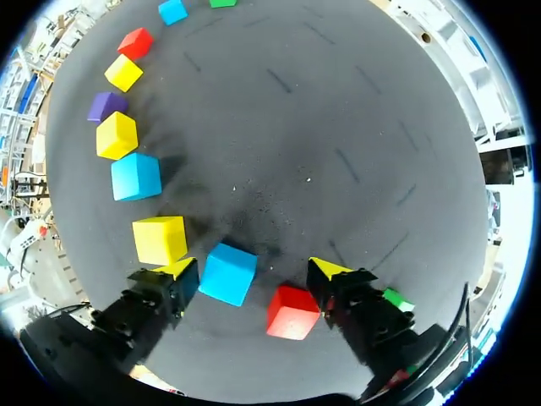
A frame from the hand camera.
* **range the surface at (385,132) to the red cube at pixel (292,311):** 160 mm
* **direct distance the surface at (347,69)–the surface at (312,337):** 259 mm
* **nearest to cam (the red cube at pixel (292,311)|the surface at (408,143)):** The red cube at pixel (292,311)
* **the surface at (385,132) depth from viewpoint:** 121 mm
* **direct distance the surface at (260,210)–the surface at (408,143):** 153 mm
